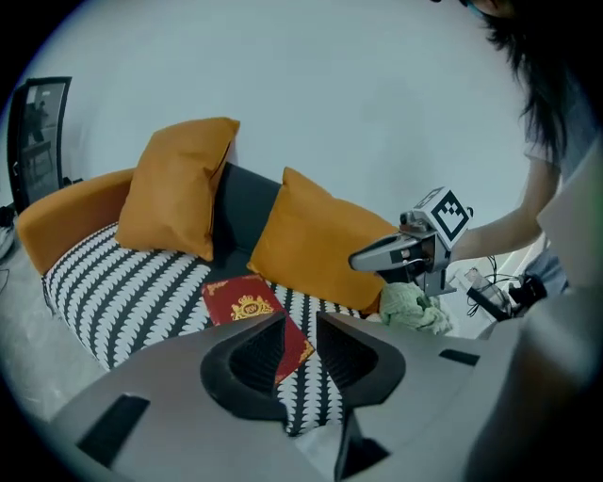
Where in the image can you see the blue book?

I can't spot any blue book.

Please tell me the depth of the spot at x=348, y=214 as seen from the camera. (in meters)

Roughly 0.431 meters from the viewpoint.

